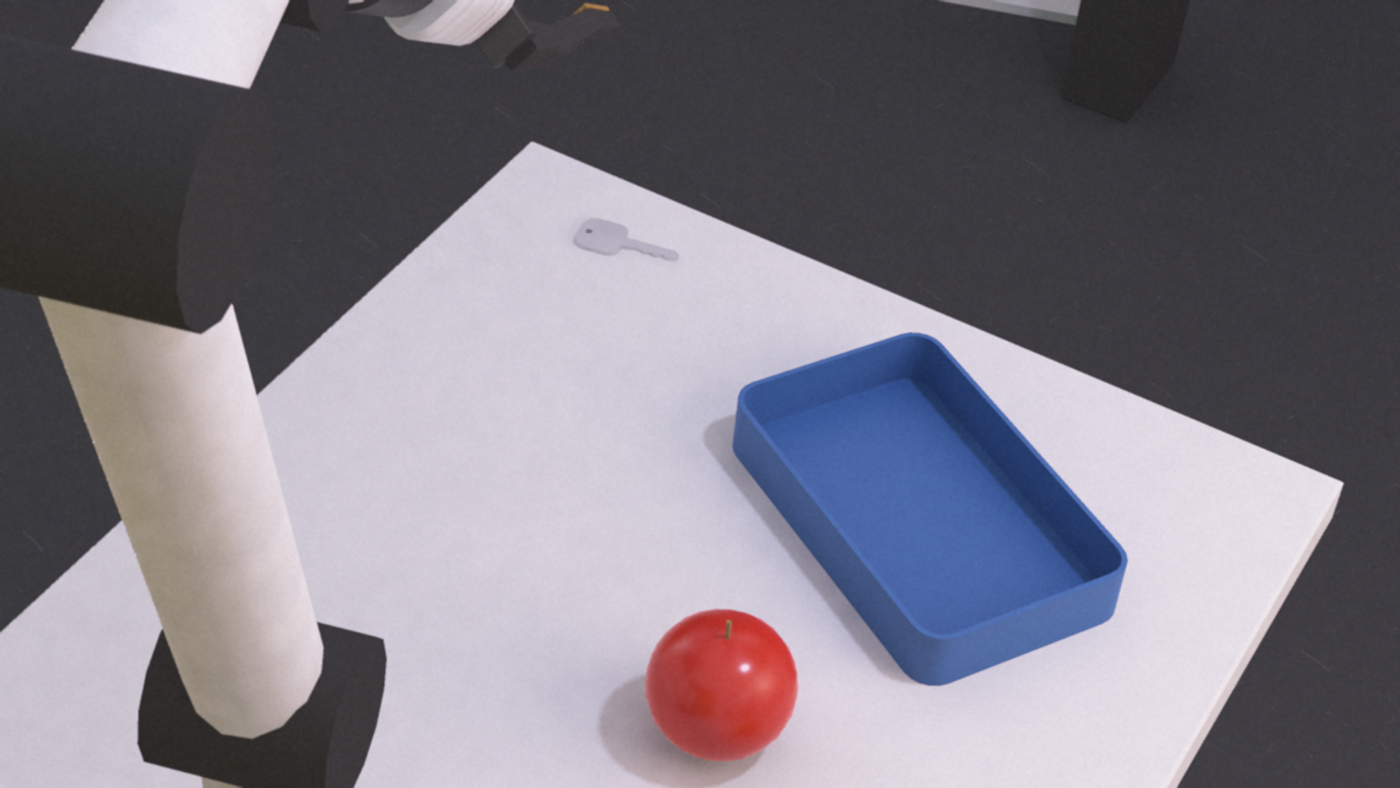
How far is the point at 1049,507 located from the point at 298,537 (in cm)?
37.9

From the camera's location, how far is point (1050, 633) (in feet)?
4.266

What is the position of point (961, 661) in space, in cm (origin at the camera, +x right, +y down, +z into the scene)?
(12.5, 12.8, 127.5)

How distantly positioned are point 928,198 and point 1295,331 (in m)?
0.366

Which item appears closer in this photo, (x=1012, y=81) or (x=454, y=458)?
(x=454, y=458)

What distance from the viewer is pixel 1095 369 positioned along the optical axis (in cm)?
238.1

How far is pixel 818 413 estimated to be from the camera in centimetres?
141.2

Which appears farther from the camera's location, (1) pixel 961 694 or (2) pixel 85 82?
(1) pixel 961 694

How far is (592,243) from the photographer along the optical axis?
1501 millimetres

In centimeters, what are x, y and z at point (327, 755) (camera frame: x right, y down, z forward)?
(-13.3, 12.9, 95.1)

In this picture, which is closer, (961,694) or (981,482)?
(961,694)

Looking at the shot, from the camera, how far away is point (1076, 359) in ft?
7.839

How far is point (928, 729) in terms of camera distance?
126.1 centimetres

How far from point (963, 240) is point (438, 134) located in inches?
20.17

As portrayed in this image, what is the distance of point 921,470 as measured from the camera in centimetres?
138.6

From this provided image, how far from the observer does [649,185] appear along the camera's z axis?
2.528 m

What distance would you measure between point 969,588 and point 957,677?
5.9cm

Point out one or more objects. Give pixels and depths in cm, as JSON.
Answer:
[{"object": "tray", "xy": [927, 507], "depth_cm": 136.6}]
